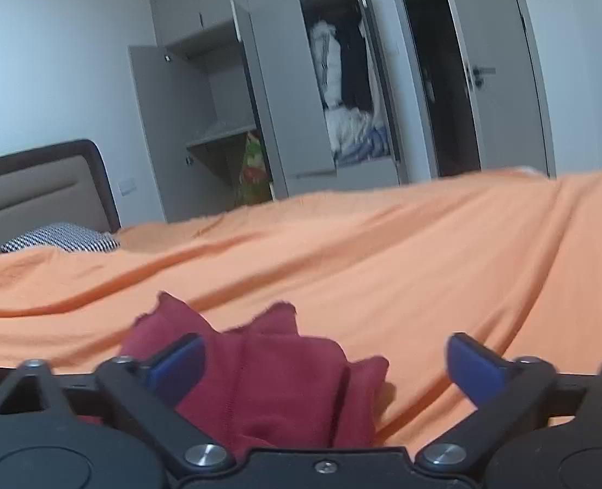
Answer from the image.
Quick check: how far is the point at (232, 112) from the point at (354, 138)? In metres, please. A rough figure will do. 1.4 m
Quick check: how far is the point at (403, 359) from the point at (186, 89)? In metres, please. A rough figure will do. 3.4 m
Quick check: how far is the point at (558, 36) from the point at (334, 147)? In metres, please. A rough figure will do. 1.8 m
Can you see whether the point at (456, 283) or the point at (354, 138) is farther from the camera? the point at (354, 138)
which of the point at (334, 147) and the point at (186, 89) does the camera see from farther away the point at (186, 89)
The point at (403, 359) is how far from the camera? In metres, please. A rough figure will do. 0.3 m
does the point at (558, 36) exceed 1 m in distance from the camera
True or false? true
Can you tell how far the point at (232, 112) is from the camera? In metres, please. A rough figure will do. 3.5 m
